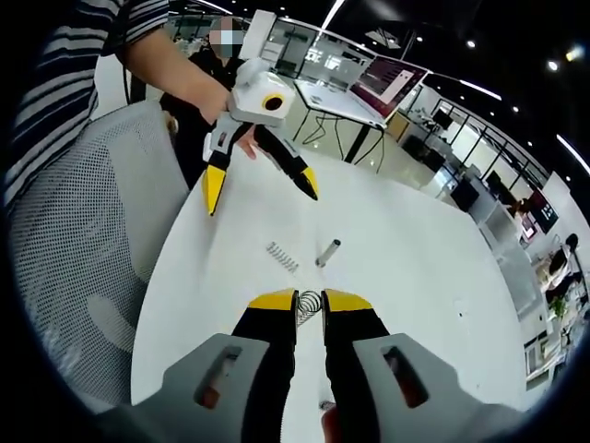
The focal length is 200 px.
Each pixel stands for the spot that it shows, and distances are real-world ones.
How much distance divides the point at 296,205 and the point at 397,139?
491.3cm

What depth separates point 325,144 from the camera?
2441mm

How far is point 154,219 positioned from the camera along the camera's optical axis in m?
0.221

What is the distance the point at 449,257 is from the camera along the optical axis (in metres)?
0.483

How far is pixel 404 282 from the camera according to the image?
33.8cm

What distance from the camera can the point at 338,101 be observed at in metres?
0.573

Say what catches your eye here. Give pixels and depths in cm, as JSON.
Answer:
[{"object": "white desk", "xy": [415, 269], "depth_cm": 38.3}]

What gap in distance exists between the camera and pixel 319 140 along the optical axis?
96.80 inches

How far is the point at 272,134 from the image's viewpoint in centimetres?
25.7

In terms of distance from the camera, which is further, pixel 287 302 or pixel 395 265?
pixel 395 265

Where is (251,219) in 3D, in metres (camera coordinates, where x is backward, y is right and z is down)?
(-0.315, -0.087, 0.012)

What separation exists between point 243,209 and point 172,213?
12.4cm

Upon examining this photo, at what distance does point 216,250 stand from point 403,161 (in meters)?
4.166

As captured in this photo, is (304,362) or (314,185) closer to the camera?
(304,362)

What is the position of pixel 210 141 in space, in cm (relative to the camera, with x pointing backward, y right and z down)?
(-19.0, -10.3, -7.8)

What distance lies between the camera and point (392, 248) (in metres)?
0.403

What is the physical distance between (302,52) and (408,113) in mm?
3215
